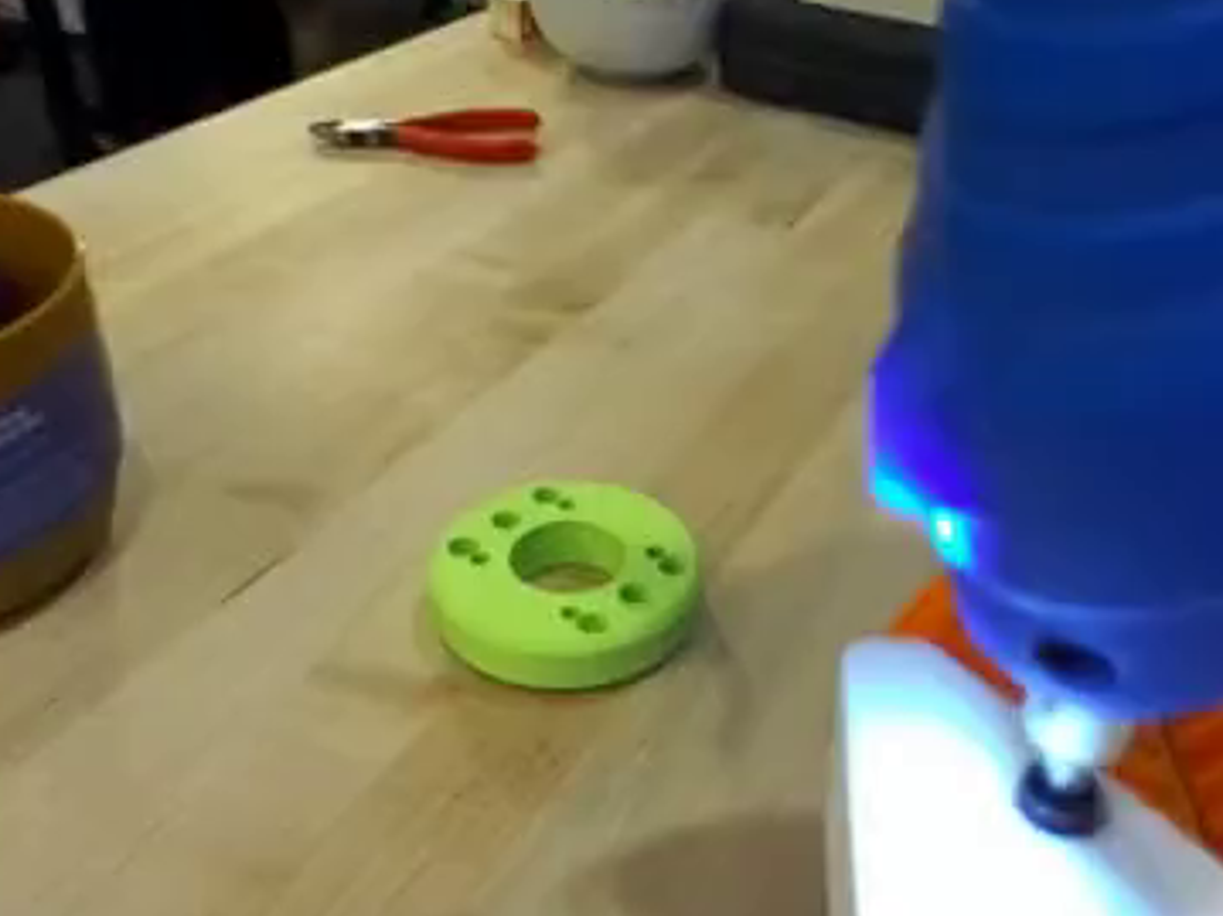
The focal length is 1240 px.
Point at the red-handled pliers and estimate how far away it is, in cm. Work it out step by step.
Position in the image: (488, 137)
Endpoints: (311, 136), (533, 136)
Apparent span = 533 - 311 = 222 px
Actual span: about 12.8 cm
Distance from the camera = focal length * actual span / apparent span = 1240 * 12.8 / 222 = 71.5 cm
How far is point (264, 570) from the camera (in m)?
0.423
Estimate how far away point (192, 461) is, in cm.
46.8
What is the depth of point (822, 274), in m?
0.640
